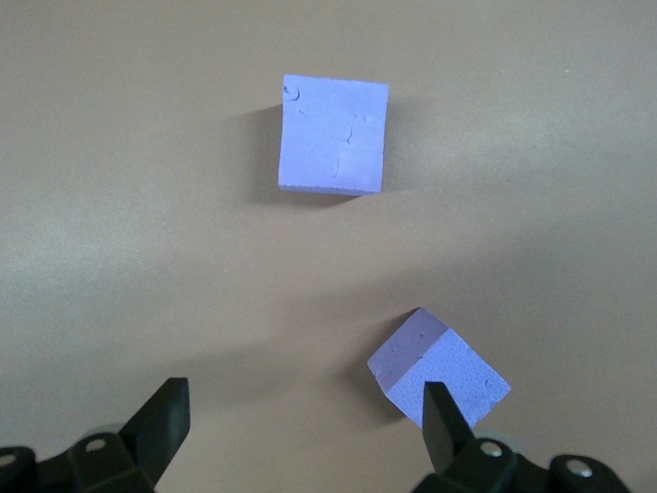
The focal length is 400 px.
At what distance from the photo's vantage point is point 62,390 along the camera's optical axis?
0.920 ft

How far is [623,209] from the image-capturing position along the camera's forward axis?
30.9 centimetres

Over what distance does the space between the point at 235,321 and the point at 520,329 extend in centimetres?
21.8

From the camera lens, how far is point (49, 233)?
27.1 centimetres

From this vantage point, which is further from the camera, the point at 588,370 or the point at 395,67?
the point at 588,370

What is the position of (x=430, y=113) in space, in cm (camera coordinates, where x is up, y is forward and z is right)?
(10.0, 28.8, 7.2)

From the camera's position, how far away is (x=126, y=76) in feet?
0.876

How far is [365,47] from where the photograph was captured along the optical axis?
0.919ft

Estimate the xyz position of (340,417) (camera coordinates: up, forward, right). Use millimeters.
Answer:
(-126, 301, 7)

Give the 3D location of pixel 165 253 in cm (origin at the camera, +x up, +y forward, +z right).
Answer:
(-0.2, 27.9, -11.7)

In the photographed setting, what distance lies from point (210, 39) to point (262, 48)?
3.5 centimetres

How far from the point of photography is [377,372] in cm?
27.2

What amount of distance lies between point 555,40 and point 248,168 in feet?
0.806

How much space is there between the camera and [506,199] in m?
0.299

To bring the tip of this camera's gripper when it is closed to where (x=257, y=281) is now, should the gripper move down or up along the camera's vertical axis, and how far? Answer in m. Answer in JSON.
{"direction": "up", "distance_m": 0.040}

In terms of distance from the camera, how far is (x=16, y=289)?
10.70 inches

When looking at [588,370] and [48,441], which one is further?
[588,370]

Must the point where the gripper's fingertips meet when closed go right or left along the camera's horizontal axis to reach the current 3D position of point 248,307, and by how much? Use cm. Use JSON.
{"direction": "left", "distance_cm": 5.0}

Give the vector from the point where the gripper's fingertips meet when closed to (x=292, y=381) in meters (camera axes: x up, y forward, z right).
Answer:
(-0.035, 0.131, -0.019)

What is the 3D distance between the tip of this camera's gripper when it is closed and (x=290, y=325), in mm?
129

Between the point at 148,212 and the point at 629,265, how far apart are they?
368mm

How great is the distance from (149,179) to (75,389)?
159mm

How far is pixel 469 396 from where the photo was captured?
24.6 centimetres

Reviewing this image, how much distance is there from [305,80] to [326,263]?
0.125 metres
